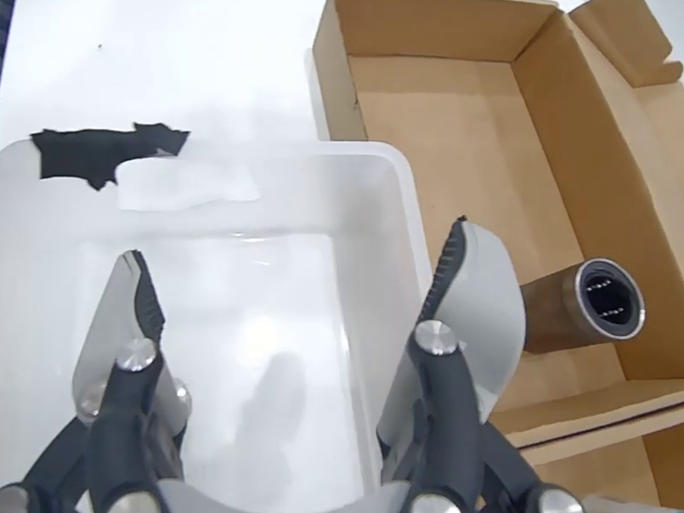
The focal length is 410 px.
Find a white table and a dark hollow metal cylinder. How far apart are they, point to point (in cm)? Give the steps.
White table: pixel (156, 1), depth ≈ 34.4 cm
Dark hollow metal cylinder: pixel (580, 307), depth ≈ 23.6 cm
Difference across the image ≈ 38.3 cm
Depth difference = 34.4 − 23.6 = 10.8 cm
Total distance = √(difference across the image² + depth difference²) = √(38.3² + 10.8²) = 39.8 cm
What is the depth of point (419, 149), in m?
0.34
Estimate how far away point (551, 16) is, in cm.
34.7
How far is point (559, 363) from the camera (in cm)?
29.9
